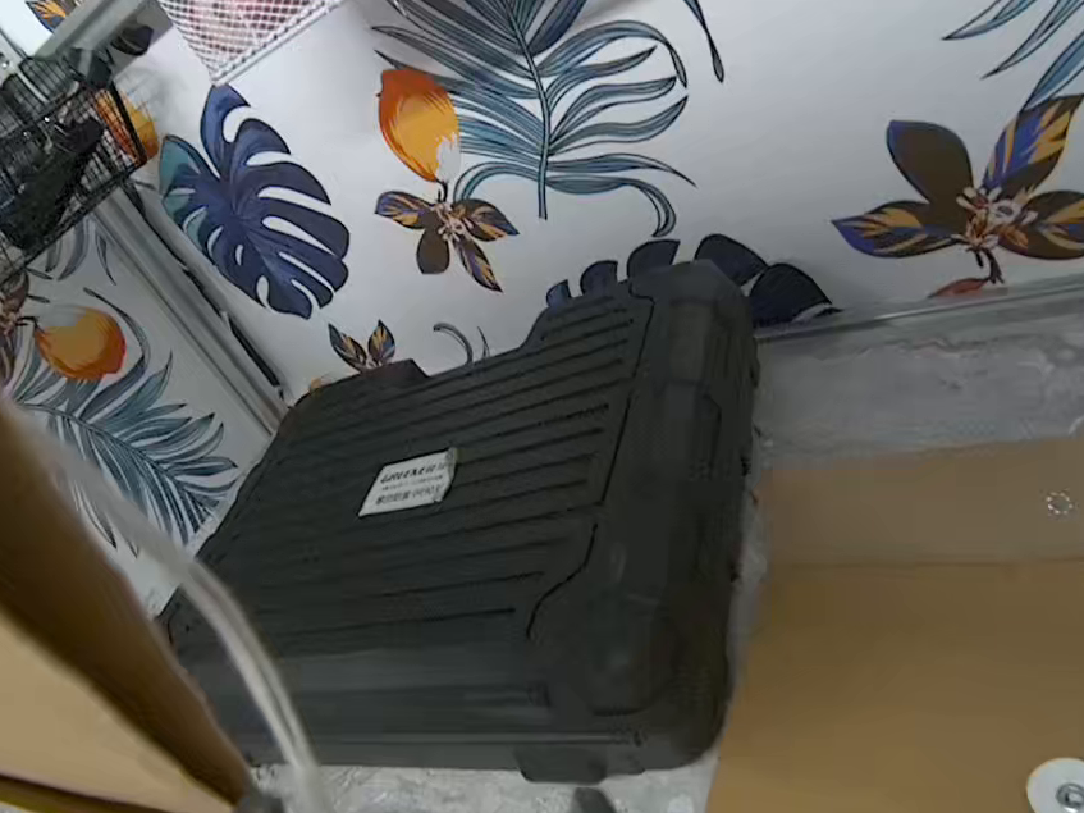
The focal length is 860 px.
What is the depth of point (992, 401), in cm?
41.6
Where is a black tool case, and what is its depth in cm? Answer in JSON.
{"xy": [503, 626], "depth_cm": 37.2}
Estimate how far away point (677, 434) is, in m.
0.412
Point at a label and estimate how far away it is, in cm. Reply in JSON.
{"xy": [408, 487], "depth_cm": 50.7}
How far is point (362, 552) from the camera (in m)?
0.481
